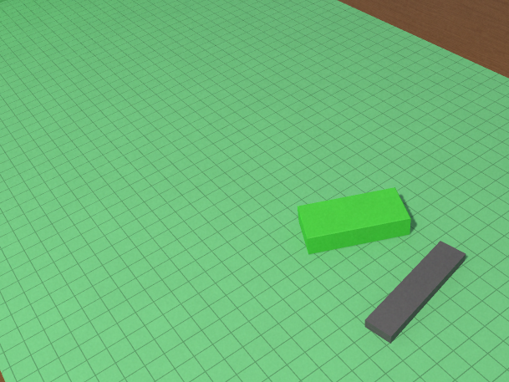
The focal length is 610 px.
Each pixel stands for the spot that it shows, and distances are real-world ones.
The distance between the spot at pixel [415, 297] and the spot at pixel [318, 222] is 0.116 meters.
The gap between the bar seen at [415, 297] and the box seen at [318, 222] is 0.031 meters.
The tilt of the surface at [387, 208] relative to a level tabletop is 0 deg.
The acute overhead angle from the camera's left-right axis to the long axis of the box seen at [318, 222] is 9 deg.
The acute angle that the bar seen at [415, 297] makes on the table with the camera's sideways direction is 45 deg.
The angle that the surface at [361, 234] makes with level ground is 90 deg.
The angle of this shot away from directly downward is 49 deg.
